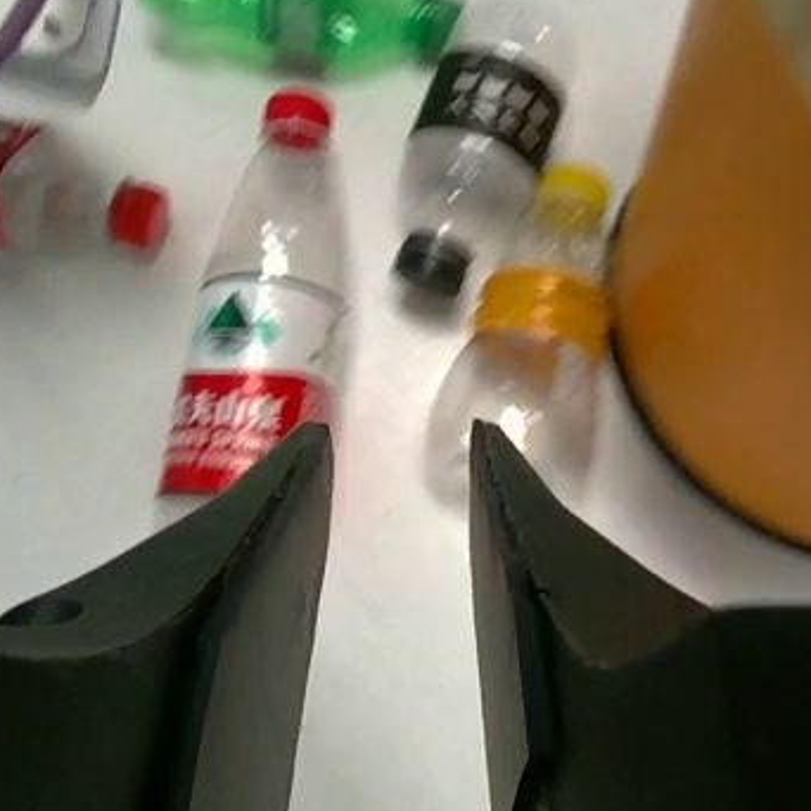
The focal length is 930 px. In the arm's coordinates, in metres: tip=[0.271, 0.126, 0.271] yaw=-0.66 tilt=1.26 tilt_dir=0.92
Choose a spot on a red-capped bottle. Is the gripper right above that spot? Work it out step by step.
Red-capped bottle: pixel (262, 364)
Where the gripper would land: (452, 606)
Gap right in the image ≈ -0.072 m
Gap up in the image ≈ 0.085 m
Image right, in the arm's axes = (cos(yaw), sin(yaw)) = (cos(-0.66), sin(-0.66)) = (0.790, -0.613)
Image up, in the arm's axes = (-sin(yaw), cos(yaw)) = (0.613, 0.790)
Move = gap right × image right + gap up × image up = -0.072 × (0.790, -0.613) + 0.085 × (0.613, 0.790) = (-0.005, 0.111) m
New position = tip + move = (0.271, 0.126) + (-0.005, 0.111) = (0.266, 0.237) m
Distance to move = √((-0.005)² + 0.111²) = 0.111 m
Lined up (within 0.02 m)? 0.111 ≥ 0.02, so no
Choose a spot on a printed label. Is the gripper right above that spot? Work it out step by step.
Printed label: pixel (489, 96)
Where the gripper would land: (452, 606)
Gap right in the image ≈ 0.019 m
Gap up in the image ≈ 0.204 m
Image right, in the arm's axes = (cos(yaw), sin(yaw)) = (cos(-0.66), sin(-0.66)) = (0.790, -0.613)
Image up, in the arm's axes = (-sin(yaw), cos(yaw)) = (0.613, 0.790)
Move = gap right × image right + gap up × image up = 0.019 × (0.790, -0.613) + 0.204 × (0.613, 0.790) = (0.140, 0.150) m
New position = tip + move = (0.271, 0.126) + (0.140, 0.150) = (0.411, 0.276) m
Distance to move = √(0.140² + 0.150²) = 0.205 m
Lined up (within 0.02 m)? 0.205 ≥ 0.02, so no
